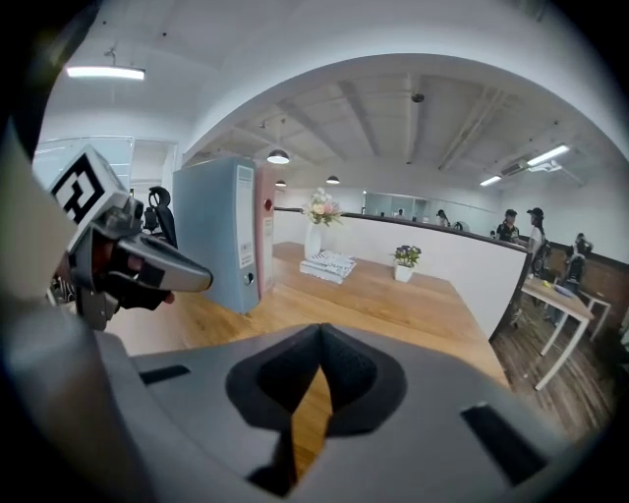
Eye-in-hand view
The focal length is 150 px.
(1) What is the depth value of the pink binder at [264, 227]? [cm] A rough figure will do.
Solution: approx. 33 cm
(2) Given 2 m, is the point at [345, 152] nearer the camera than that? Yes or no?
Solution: no
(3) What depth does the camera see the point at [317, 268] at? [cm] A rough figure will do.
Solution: approx. 54 cm
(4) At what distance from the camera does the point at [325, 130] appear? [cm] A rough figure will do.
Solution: approx. 378 cm
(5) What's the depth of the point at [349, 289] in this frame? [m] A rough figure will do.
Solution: approx. 0.47 m
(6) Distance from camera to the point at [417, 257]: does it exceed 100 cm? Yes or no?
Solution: no
